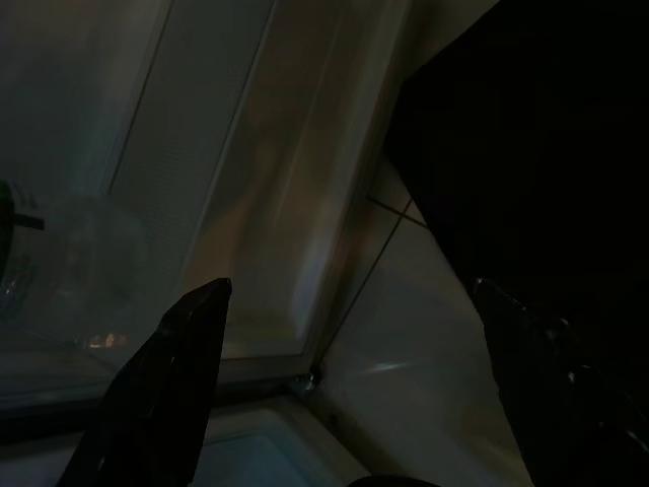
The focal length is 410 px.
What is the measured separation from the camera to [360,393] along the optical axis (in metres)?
0.51

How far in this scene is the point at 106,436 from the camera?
6.3 centimetres

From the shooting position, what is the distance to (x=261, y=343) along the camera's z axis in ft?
1.43

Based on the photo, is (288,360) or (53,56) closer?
(53,56)

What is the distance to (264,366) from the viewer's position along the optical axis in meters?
0.44

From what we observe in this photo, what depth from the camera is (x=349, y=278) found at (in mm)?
556

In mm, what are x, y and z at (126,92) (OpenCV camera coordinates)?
(-123, -90, 253)

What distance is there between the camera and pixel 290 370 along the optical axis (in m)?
0.48

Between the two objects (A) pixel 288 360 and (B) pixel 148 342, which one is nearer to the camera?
(B) pixel 148 342

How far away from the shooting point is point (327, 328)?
0.55 m

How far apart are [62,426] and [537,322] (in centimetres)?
32.3

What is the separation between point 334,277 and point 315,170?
0.13 meters

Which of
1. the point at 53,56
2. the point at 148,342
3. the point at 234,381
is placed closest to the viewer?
the point at 148,342

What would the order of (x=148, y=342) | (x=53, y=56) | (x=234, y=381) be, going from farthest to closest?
(x=234, y=381), (x=53, y=56), (x=148, y=342)

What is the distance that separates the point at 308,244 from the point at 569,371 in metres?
0.44

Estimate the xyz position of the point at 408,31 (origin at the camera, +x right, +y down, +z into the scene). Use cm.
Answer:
(10.5, -27.4, 54.3)

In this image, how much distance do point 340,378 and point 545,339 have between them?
47.6 cm

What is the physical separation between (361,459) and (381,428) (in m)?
0.05

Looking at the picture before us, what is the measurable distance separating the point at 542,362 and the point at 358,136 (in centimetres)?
46.5

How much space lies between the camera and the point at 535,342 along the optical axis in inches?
3.07

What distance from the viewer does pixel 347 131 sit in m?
0.52

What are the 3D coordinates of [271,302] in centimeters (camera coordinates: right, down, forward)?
(-6.4, 6.9, 46.7)
